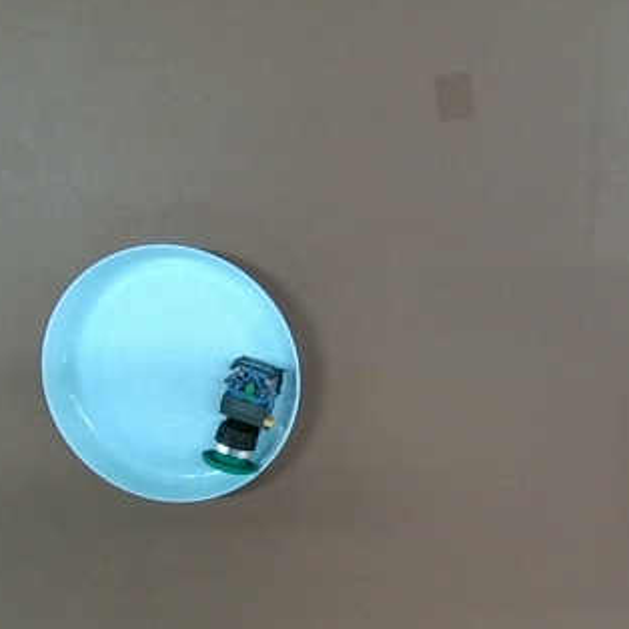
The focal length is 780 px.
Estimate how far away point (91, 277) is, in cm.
54.0
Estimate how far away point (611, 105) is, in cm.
51.5
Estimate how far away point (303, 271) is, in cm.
54.6
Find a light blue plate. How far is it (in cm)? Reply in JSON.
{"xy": [145, 337], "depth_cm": 55.8}
